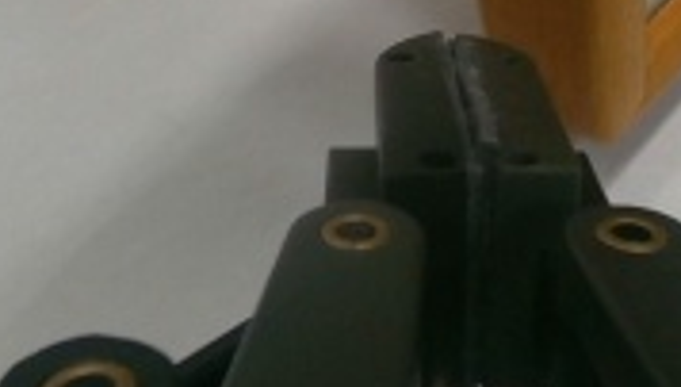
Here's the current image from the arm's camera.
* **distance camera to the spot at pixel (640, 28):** 3.8 in
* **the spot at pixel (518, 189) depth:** 3.1 in
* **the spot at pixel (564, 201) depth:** 3.1 in
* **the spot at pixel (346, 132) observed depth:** 5.1 in
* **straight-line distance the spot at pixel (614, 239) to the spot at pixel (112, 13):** 3.7 in
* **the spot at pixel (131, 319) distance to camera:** 4.6 in
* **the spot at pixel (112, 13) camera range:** 5.3 in
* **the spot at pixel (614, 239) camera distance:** 2.9 in
